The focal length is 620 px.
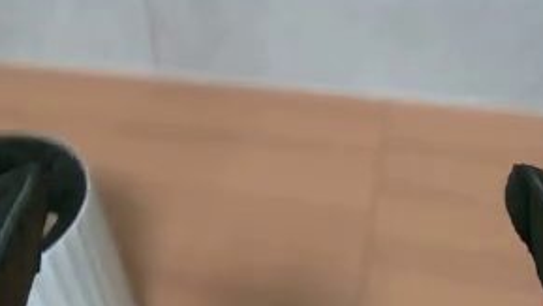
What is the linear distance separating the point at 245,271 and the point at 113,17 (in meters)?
0.40

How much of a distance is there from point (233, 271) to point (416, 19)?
35.3 centimetres

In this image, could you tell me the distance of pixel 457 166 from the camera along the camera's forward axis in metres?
0.70

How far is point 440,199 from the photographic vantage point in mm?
677

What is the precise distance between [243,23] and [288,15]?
0.06 m

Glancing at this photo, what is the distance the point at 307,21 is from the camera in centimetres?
74.5

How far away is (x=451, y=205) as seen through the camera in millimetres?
670

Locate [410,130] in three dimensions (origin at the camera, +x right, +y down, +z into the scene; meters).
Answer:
(0.164, -0.025, 0.745)

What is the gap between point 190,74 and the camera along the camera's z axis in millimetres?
829

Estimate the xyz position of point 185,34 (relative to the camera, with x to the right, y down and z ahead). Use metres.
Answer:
(-0.112, -0.151, 0.793)

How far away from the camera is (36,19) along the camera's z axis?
0.83 m

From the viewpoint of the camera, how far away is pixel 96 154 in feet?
2.40

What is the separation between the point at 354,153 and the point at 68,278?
417mm

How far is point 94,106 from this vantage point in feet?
2.68

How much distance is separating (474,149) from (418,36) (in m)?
0.14

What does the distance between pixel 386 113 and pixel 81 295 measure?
47.6 centimetres

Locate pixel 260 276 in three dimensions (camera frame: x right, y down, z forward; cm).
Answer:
(-1.2, 12.4, 60.0)

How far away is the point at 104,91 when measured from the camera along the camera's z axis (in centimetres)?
83.5
